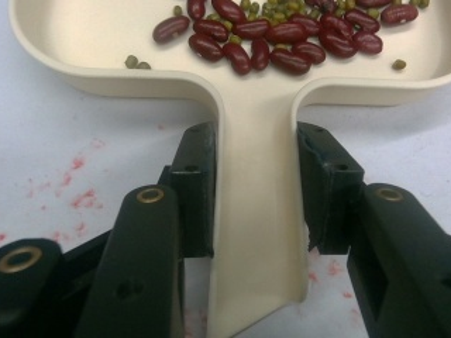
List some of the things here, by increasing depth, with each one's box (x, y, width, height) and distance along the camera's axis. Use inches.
- red kidney bean: [269, 48, 42, 27]; 4.8 in
- red kidney bean: [223, 42, 28, 33]; 4.8 in
- red kidney bean: [189, 32, 35, 30]; 4.8 in
- red kidney bean: [251, 38, 18, 32]; 4.9 in
- red kidney bean: [265, 21, 42, 23]; 4.9 in
- red kidney bean: [233, 18, 38, 21]; 4.9 in
- red kidney bean: [193, 20, 37, 22]; 4.9 in
- red kidney bean: [292, 41, 34, 24]; 4.9 in
- red kidney bean: [152, 15, 38, 29]; 4.9 in
- red kidney bean: [319, 30, 38, 29]; 5.0 in
- red kidney bean: [352, 31, 31, 24]; 5.0 in
- red kidney bean: [289, 13, 32, 24]; 5.0 in
- red kidney bean: [320, 14, 35, 25]; 5.0 in
- red kidney bean: [381, 4, 38, 21]; 5.1 in
- red kidney bean: [344, 10, 37, 22]; 5.1 in

